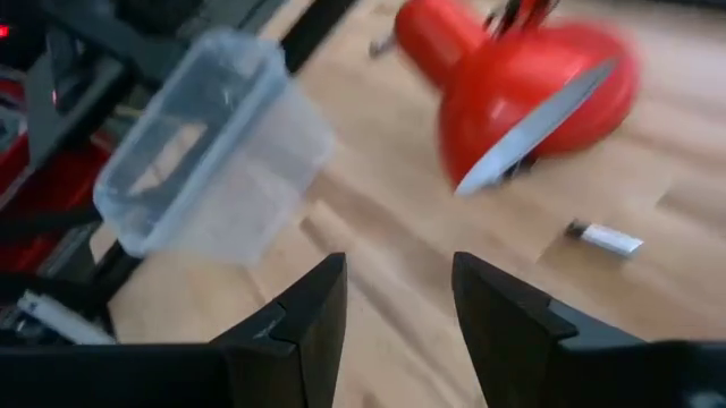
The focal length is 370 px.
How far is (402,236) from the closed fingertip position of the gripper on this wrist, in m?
0.28

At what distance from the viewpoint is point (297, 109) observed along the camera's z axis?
0.41 meters

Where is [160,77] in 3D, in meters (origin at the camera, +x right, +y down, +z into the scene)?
(-0.271, -0.164, 0.473)

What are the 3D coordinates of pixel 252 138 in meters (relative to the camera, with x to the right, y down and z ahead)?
(-0.121, -0.068, 0.379)

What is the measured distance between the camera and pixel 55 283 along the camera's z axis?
533 millimetres

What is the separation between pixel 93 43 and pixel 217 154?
0.28 m

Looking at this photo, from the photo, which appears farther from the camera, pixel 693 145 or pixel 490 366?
pixel 693 145

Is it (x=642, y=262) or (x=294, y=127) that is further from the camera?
(x=294, y=127)

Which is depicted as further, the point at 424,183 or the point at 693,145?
the point at 424,183

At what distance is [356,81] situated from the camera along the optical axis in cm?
52.5

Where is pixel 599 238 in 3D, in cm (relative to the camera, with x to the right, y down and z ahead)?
(18.8, 2.8, 29.9)

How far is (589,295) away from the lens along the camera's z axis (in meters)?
0.29

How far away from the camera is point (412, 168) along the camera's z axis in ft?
1.38

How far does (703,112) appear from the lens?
0.995 ft

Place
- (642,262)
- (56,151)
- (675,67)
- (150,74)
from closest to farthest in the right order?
(642,262), (675,67), (150,74), (56,151)

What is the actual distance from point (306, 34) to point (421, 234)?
41.7 cm

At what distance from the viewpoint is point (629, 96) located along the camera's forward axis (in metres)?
0.32

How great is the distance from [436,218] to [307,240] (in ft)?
0.53

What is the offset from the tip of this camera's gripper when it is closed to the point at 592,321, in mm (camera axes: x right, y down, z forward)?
(29, 2, -44)

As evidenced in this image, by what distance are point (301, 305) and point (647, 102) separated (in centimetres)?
38.4

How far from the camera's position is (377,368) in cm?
34.7

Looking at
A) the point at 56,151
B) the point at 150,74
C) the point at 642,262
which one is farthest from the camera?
the point at 56,151

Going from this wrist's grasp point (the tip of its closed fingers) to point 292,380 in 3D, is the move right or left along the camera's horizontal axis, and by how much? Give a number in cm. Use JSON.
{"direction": "left", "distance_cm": 2.2}

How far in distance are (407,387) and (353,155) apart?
0.897 ft

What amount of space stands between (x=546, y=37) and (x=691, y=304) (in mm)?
216

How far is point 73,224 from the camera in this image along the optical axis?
0.50 metres

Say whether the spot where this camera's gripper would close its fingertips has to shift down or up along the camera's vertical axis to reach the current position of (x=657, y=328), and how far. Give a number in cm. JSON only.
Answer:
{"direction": "down", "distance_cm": 7.1}
